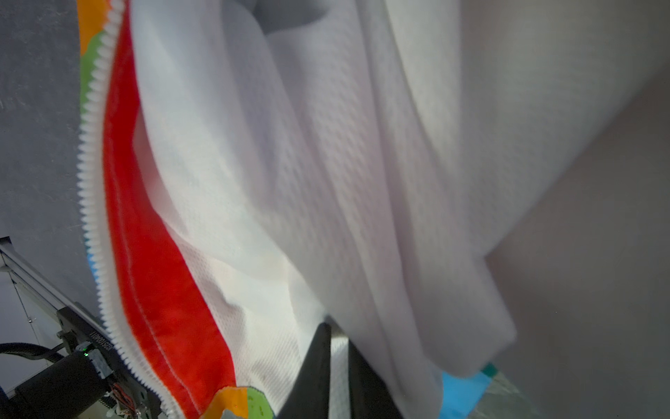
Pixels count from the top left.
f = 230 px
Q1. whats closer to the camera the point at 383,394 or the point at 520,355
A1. The point at 383,394

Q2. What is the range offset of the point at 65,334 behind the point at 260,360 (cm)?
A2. Roughly 16.8 cm

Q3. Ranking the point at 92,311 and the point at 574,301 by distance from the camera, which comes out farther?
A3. The point at 92,311

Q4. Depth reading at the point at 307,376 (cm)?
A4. Roughly 6.6 cm

